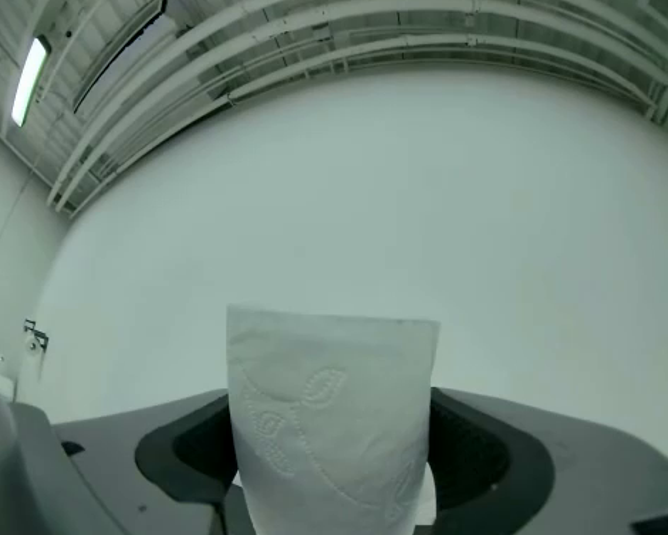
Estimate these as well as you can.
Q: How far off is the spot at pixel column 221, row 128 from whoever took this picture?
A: 102.9 centimetres
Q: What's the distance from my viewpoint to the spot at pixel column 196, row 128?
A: 121.0 centimetres
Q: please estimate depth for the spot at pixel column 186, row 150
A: 105.3 centimetres
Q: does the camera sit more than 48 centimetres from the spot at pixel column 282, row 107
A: yes
